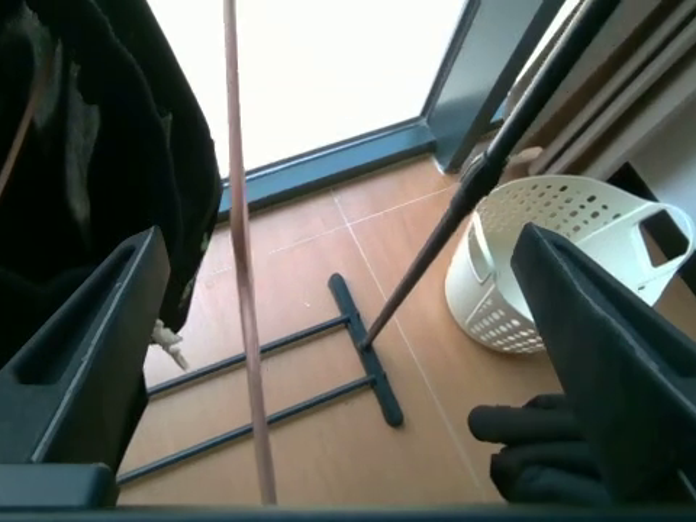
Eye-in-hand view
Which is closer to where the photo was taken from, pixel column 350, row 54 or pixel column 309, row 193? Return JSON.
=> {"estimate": "pixel column 350, row 54"}
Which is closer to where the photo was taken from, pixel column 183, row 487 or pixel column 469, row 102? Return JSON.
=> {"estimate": "pixel column 183, row 487"}
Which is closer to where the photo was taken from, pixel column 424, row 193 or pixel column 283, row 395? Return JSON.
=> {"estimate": "pixel column 283, row 395"}
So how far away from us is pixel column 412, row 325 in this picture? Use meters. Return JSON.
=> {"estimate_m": 1.29}
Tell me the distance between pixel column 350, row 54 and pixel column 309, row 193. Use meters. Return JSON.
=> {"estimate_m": 0.41}
